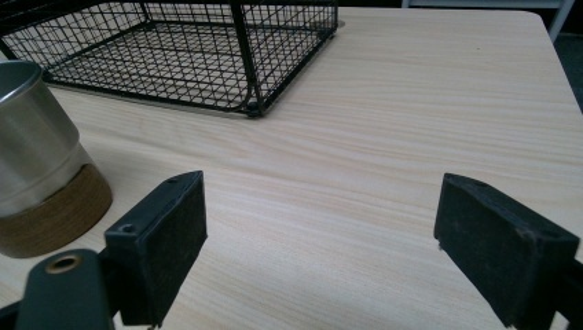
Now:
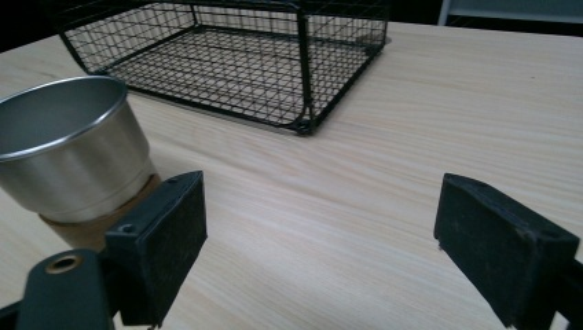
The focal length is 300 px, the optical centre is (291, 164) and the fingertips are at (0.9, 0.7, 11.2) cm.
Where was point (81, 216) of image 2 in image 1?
[2, 210]
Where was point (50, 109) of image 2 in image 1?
out of view
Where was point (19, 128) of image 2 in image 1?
out of view
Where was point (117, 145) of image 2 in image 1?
[32, 128]
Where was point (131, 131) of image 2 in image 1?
[49, 114]
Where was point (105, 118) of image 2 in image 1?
[11, 97]
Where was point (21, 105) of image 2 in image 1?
out of view
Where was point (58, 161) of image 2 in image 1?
out of view
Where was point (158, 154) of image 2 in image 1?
[103, 148]
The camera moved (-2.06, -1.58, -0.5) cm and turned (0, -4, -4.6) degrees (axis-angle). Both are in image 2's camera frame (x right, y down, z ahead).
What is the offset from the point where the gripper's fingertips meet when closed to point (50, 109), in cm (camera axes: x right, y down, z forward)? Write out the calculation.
In image 1: out of view, so can't triangulate
Depth ≈ 18.2 cm
Right of the camera ≈ -14.8 cm
Down from the camera ≈ -3.4 cm
From the fingertips = (right, down, depth) - fingertips = (-14.8, -3.4, 18.2) - (0.9, 0.7, 11.2) = (-15.7, -4.1, 7.0) cm
If I closed now, would that point be between the fingertips? no
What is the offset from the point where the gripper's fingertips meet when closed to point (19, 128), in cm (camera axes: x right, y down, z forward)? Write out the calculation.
In image 1: out of view, so can't triangulate
Depth ≈ 17.3 cm
Right of the camera = (x - centre x) * depth / focal length = (19 - 291) * 17.3 / 300 = -15.7 cm
Down from the camera = (y - centre y) * depth / focal length = (128 - 164) * 17.3 / 300 = -2.1 cm
From the fingertips = (right, down, depth) - fingertips = (-15.7, -2.1, 17.3) - (0.9, 0.7, 11.2) = (-16.6, -2.8, 6.1) cm
If I closed now, would that point be between the fingertips? no
